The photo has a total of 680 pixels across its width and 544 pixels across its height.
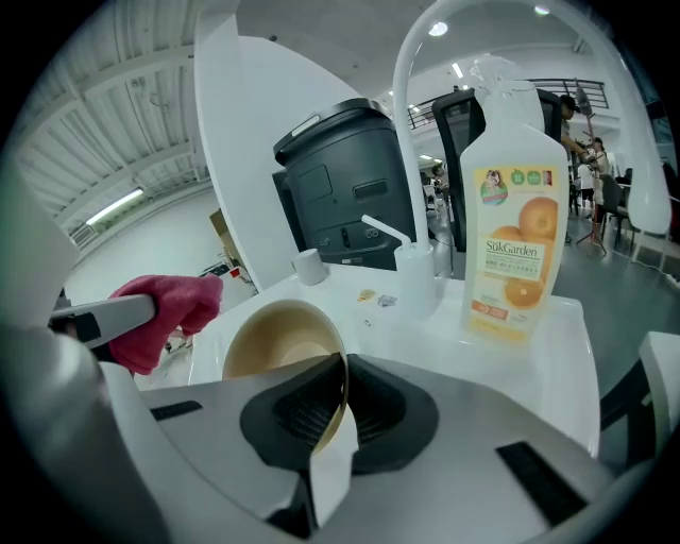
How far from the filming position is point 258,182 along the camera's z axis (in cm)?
61.3

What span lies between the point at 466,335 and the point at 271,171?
0.893 meters

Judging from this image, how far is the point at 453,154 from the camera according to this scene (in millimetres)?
462

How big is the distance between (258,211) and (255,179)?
6.01 inches

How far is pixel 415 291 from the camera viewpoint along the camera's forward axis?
0.233 m

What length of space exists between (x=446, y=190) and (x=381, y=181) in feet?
1.078

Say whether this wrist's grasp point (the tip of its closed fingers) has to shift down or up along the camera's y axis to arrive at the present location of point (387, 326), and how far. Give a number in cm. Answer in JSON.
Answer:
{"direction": "down", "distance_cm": 3.9}

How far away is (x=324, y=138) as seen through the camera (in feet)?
1.671

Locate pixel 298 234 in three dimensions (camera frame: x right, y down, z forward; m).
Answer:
(-0.252, -0.230, 0.846)

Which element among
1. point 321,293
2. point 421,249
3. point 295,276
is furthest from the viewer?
point 295,276

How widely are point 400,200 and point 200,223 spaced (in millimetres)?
4242

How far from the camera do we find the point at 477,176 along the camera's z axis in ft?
0.352

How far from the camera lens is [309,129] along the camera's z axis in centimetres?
46.4

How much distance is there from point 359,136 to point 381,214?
0.299 metres

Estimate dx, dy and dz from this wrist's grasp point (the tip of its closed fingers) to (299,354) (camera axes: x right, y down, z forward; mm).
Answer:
(-35, 19, 32)

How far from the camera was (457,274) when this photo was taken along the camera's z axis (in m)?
1.087

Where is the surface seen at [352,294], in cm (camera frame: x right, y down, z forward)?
(1.9, 4.4, 38.2)

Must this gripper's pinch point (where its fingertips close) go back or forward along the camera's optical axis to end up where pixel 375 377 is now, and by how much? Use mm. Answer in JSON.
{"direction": "back", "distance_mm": 30}

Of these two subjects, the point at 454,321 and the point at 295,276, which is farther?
the point at 295,276

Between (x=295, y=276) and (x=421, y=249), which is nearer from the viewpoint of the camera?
(x=421, y=249)

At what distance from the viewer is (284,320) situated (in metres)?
0.138

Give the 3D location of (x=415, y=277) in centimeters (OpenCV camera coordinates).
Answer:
(10.4, 0.2, 22.3)

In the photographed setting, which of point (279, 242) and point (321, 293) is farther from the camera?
point (279, 242)

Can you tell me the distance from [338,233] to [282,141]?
0.462 m

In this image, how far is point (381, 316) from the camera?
291 mm

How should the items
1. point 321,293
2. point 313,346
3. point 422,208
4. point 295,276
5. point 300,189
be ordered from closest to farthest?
point 313,346, point 422,208, point 321,293, point 295,276, point 300,189

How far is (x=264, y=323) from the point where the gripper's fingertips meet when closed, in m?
0.075
